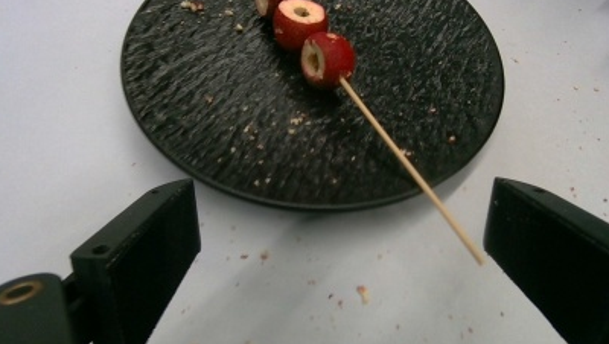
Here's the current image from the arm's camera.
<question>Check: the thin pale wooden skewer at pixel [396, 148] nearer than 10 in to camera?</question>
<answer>Yes</answer>
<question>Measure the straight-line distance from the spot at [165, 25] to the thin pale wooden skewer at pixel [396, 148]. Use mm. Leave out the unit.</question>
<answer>147</answer>
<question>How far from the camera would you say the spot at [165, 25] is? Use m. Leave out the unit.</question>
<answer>0.189</answer>
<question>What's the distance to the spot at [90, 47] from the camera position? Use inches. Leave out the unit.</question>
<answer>8.1</answer>
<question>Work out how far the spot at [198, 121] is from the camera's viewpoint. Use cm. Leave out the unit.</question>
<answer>16.1</answer>
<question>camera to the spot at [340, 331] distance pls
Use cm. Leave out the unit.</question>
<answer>13.4</answer>
